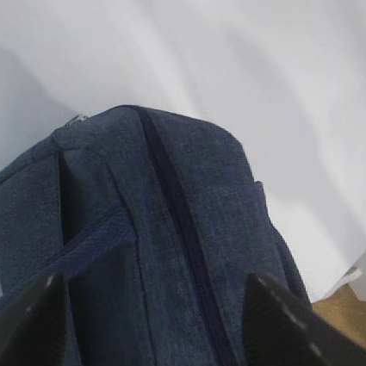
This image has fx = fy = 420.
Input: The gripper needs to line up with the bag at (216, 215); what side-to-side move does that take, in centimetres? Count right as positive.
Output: 3.2
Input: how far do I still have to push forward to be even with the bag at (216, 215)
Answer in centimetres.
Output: 9.8
